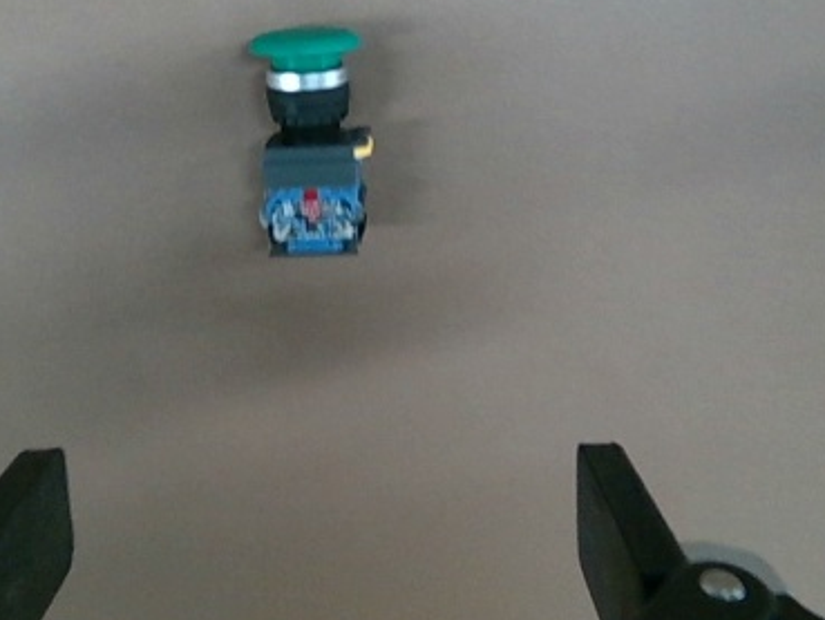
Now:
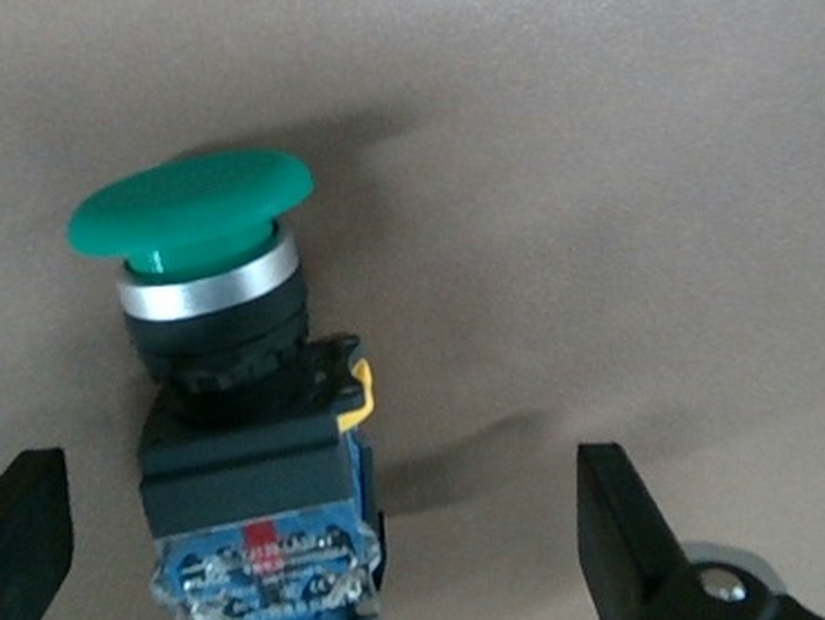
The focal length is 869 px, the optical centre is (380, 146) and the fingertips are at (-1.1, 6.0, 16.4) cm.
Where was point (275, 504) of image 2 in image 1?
[320, 182]
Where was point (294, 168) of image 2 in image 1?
[354, 36]
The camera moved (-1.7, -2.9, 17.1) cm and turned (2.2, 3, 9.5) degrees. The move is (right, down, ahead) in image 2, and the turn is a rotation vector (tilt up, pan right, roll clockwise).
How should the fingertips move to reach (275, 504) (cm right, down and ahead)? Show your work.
Match in image 1: (320, 182)
Lens distortion: small
Without the rotation = (320, 182) rotated by (-2.2, -3, -9.5) degrees = (284, 229)
Disparity in y = 229 − 504 = -275 px
Pixels from centre = 229 − 146 = 83 px
Depth = (focal length × move down − pixels from centre × move ahead) ÷ disparity = (869 × (-2.9) − 83 × 17.1) ÷ (-275) = (-2520.1 − 1419.3) ÷ (-275) = -3939.4 ÷ (-275) = 14.3 cm
Right of the camera = (x − centre x) × depth ÷ focal length = (275 − 380) × 14.3 ÷ 869 = -1.7 cm
Down from the camera = (y − centre y) × depth ÷ focal length = (504 − 146) × 14.3 ÷ 869 = 5.9 cm
Offset = (right, down, depth) − fingertips = (-1.7, 5.9, 14.3) − (-1.1, 6.0, 16.4) = (-0.6, -0.1, -2.1) cm
Would the fingertips close on that exact spot? yes
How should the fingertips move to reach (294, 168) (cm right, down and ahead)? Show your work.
Match in image 1: (354, 36)
Lens distortion: small
Without the rotation = (354, 36) rotated by (-2.2, -3, -9.5) degrees = (294, 79)
Disparity in y = 79 − 168 = -89 px
Pixels from centre = 79 − 146 = -67 px
Depth = (focal length × move down − pixels from centre × move ahead) ÷ disparity = (869 × (-2.9) − (-67) × 17.1) ÷ (-89) = (-2520.1 − (-1145.7)) ÷ (-89) = -1374.4 ÷ (-89) = 15.4 cm
Right of the camera = (x − centre x) × depth ÷ focal length = (294 − 380) × 15.4 ÷ 869 = -1.5 cm
Down from the camera = (y − centre y) × depth ÷ focal length = (168 − 146) × 15.4 ÷ 869 = 0.4 cm
Offset = (right, down, depth) − fingertips = (-1.5, 0.4, 15.4) − (-1.1, 6.0, 16.4) = (-0.4, -5.6, -1.0) cm
Would the fingertips close on that exact spot? no
